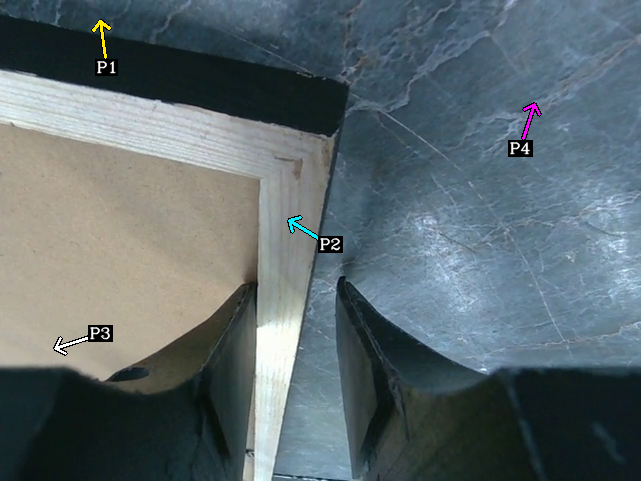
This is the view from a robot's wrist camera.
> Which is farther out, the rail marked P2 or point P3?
Point P3 lies farther out.
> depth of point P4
It's roughly 0.093m from the lens.
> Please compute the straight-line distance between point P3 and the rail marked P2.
The distance is about 0.200m.
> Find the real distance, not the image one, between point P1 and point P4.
Estimated: 0.097m.
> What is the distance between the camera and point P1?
0.095m or so.
